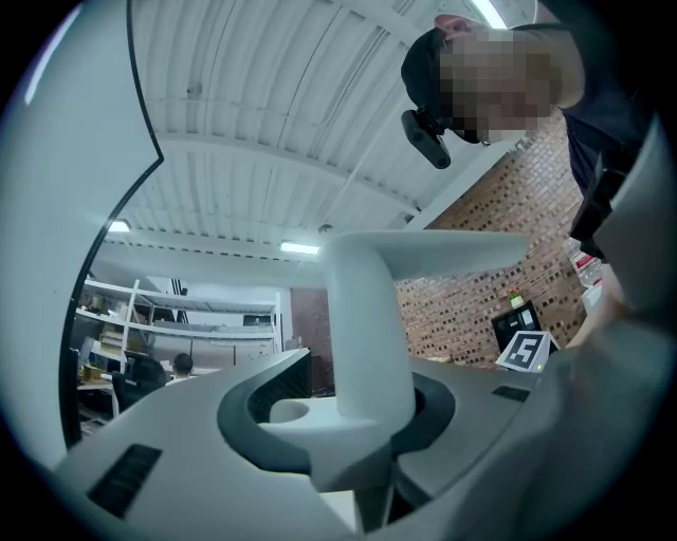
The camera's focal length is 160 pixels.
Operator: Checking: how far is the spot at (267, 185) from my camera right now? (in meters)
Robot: 1.700m.
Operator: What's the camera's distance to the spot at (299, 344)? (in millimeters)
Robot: 6212mm.
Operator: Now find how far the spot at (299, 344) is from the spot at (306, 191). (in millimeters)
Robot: 6185mm.
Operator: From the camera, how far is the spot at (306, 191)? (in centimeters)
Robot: 188.0cm.
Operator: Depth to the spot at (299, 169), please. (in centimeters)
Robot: 143.4cm.
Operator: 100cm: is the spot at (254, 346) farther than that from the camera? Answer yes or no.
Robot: Yes.
